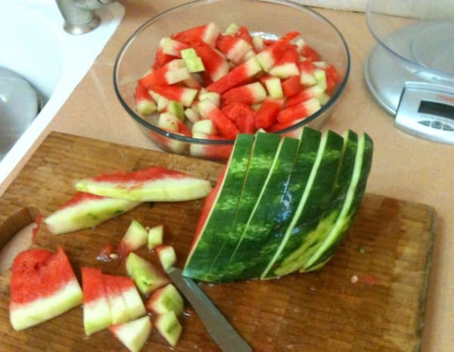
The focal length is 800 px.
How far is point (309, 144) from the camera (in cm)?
74.5
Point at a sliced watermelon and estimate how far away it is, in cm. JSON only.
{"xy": [304, 204], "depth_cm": 74.2}
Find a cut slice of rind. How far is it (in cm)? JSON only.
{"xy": [147, 185], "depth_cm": 86.9}
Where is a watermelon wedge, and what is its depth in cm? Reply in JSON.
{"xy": [281, 207], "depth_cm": 74.4}
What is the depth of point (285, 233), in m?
0.76
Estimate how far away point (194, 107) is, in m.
0.96
